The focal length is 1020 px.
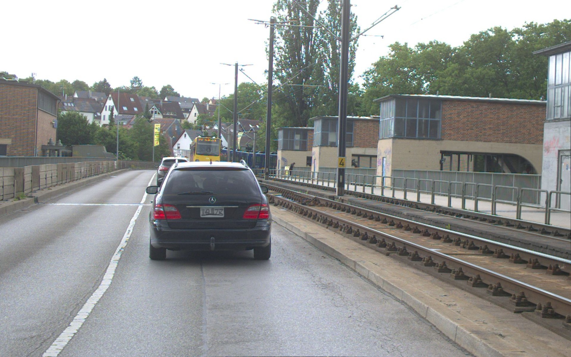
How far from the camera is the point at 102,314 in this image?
391 inches

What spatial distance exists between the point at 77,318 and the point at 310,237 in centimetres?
966

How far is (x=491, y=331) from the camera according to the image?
8.36 metres

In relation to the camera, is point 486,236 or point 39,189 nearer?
point 486,236

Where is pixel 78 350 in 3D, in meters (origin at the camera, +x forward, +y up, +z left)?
(8.09, -1.38, 1.63)

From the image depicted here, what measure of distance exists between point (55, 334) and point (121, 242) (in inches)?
359

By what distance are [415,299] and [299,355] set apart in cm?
254

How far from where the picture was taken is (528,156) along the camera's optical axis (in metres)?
61.0

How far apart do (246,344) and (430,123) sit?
54.8m

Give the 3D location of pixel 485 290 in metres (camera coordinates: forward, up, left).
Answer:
(11.54, -1.30, -2.28)

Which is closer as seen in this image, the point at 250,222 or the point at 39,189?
the point at 250,222

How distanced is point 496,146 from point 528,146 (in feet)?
6.35

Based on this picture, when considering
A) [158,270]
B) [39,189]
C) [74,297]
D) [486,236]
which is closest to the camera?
[74,297]

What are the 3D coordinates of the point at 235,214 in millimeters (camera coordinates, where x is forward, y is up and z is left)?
(13646, -528, 646)

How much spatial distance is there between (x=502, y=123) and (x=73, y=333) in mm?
52655

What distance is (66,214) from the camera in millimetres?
25001

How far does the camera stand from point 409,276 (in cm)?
1216

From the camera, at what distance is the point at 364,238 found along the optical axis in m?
18.6

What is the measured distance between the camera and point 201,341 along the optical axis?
854 cm

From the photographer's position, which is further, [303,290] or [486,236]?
[486,236]

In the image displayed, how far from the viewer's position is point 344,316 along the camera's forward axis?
32.9 feet

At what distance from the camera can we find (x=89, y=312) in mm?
10011

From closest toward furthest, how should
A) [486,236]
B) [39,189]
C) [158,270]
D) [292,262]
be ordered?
[158,270] → [292,262] → [486,236] → [39,189]
